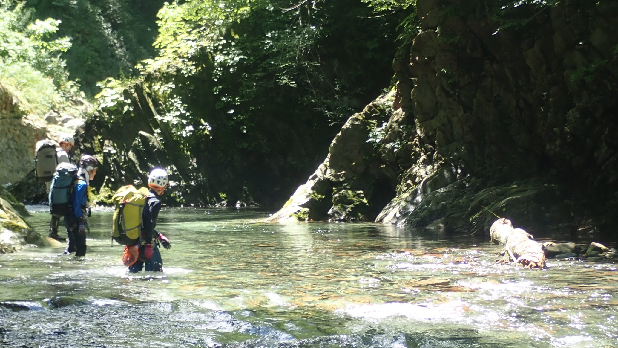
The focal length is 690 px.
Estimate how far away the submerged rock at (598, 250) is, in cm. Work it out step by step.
Opposite edges: (586, 250), (609, 249)
Real span ≈ 34.5 cm
Apparent span = √((609 − 586)² + (250 − 249)²) = 23 px
Depth = focal length × real span / apparent span = 690 × 34.5 / 23 = 1035.0 cm
